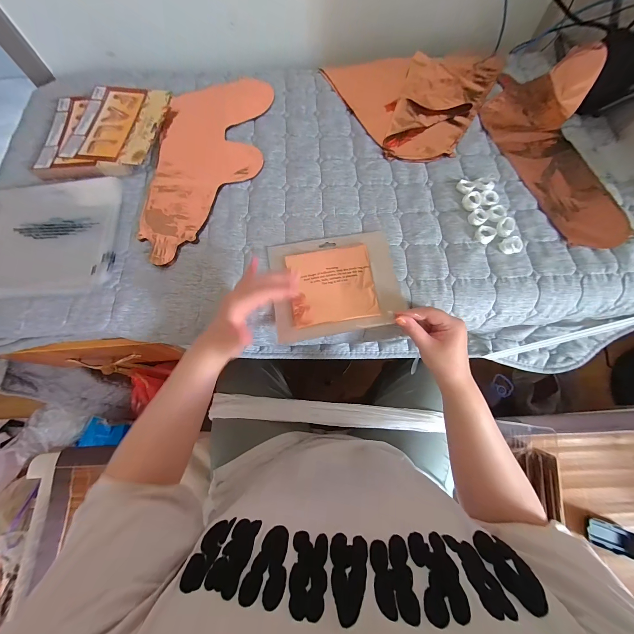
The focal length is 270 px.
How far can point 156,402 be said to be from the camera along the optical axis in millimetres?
349

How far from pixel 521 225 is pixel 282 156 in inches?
17.28

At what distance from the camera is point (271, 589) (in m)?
0.213

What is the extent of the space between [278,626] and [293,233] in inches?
17.70

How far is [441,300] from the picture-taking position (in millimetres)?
410

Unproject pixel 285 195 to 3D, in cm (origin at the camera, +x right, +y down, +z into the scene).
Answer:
(-5.7, -21.9, 48.4)

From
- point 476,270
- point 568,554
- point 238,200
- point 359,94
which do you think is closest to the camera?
point 568,554

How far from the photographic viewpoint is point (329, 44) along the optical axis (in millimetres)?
667

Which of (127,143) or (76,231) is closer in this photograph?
(76,231)

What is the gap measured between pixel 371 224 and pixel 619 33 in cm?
51.9

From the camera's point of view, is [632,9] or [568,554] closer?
[568,554]

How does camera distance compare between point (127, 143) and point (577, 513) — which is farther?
point (577, 513)

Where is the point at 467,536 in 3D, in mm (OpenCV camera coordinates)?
(146, 213, 261)

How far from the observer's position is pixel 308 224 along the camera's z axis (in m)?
0.462

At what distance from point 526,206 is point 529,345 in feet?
0.900

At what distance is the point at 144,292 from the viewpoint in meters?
0.421

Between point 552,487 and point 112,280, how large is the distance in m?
0.846

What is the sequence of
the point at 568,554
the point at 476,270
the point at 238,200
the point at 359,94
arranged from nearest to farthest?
the point at 568,554 → the point at 476,270 → the point at 238,200 → the point at 359,94

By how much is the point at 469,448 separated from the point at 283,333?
300 millimetres

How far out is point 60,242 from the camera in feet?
1.439

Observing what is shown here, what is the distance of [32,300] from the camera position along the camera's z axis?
0.414 metres

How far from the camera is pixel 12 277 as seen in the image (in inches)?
16.67

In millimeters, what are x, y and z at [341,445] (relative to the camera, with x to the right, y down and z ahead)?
(45, 232, 488)
